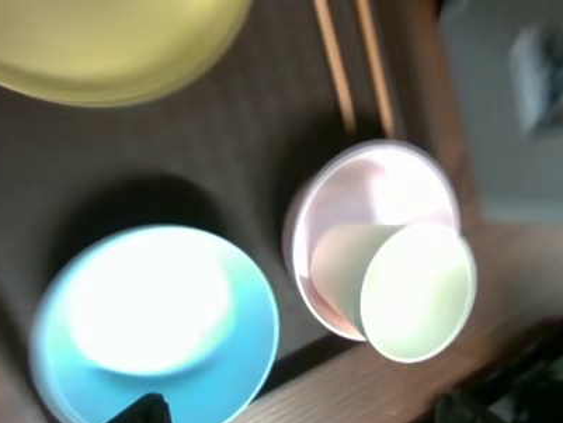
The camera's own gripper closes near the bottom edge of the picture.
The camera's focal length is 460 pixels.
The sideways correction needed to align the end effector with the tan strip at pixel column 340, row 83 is 1.1 inches to the right.
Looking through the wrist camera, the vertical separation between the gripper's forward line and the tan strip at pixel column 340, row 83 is 1.6 inches up.
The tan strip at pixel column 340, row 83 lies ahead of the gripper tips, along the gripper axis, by 9.7 inches.
